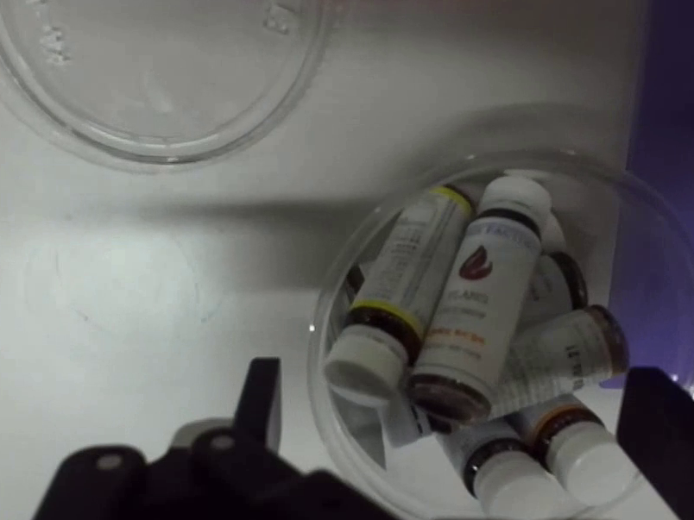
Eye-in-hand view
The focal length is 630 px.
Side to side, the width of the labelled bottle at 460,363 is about 2.3 centimeters.
